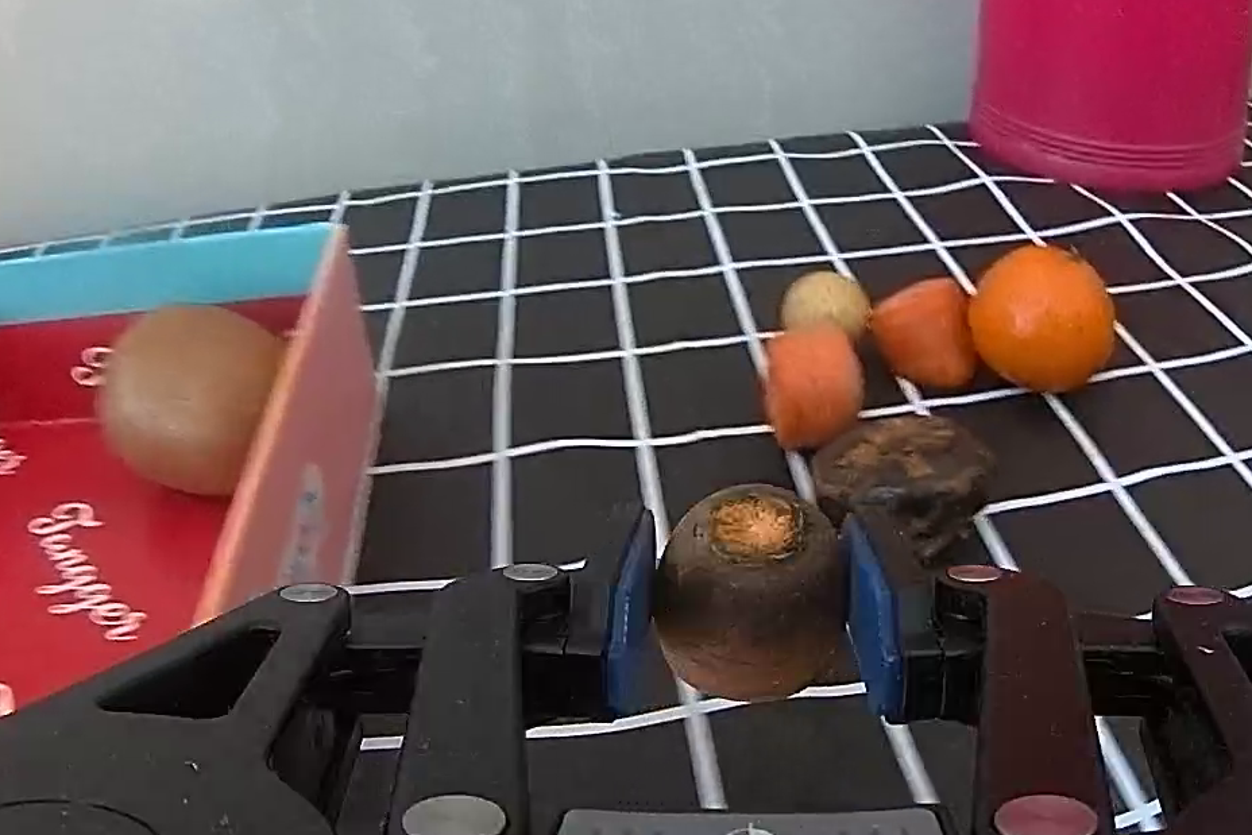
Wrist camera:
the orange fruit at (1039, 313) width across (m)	0.042
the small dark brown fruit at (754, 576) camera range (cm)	12.1
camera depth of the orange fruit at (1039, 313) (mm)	272
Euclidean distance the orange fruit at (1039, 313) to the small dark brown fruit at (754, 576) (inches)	6.8
